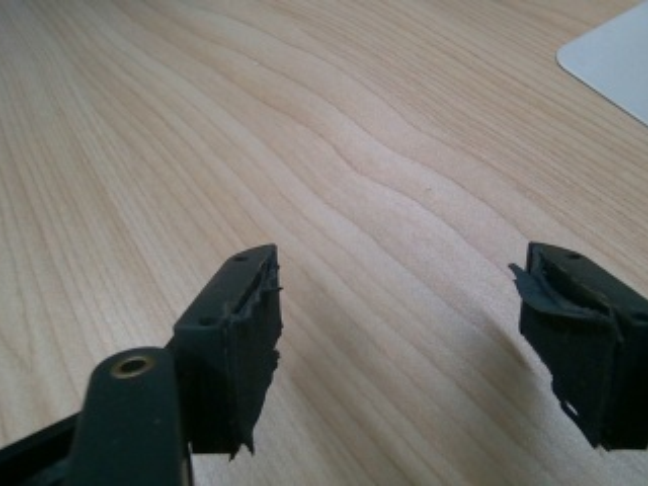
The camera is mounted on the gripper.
Which is farther from the spot the photo was taken from, point (207, 195) or point (632, 302)?
=> point (207, 195)
Which is farther from the spot the photo was taken from, point (244, 314) or point (158, 258)?
=> point (158, 258)
Which is farther from the spot the photo was taken from, point (31, 148) or point (320, 456)?
=> point (31, 148)
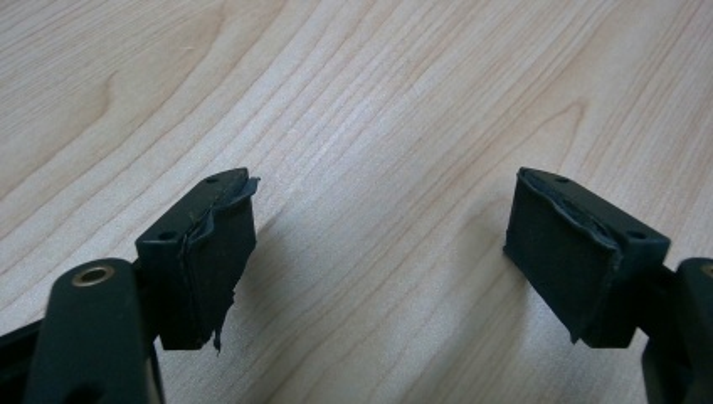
Which is farther from the spot the photo was taken from, point (614, 283) or point (58, 255)?
=> point (58, 255)
Which is farther from the spot the photo was taken from, point (515, 305) or point (226, 78)?
=> point (226, 78)
Which is farther from the spot the photo was taken from, point (121, 345) or point (478, 29)?
=> point (478, 29)
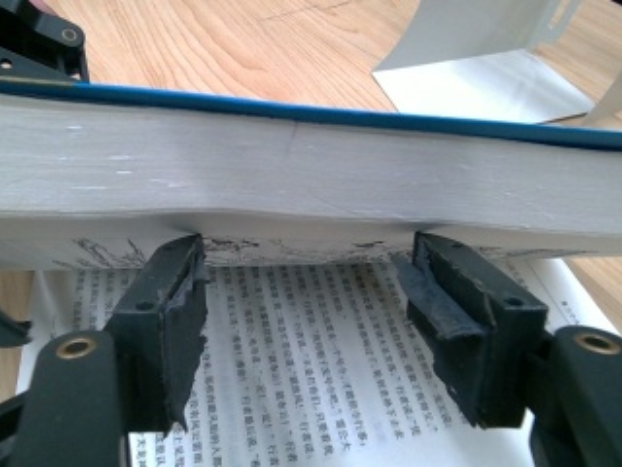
Which is farther from the spot the photo was taken from, point (290, 347) or point (551, 224)?
=> point (290, 347)
Which is farther from the spot the photo was taken from, point (0, 203) or point (543, 88)?
=> point (543, 88)
Which is farther from the spot the photo was taken from, point (473, 403) or point (232, 39)?
=> point (232, 39)
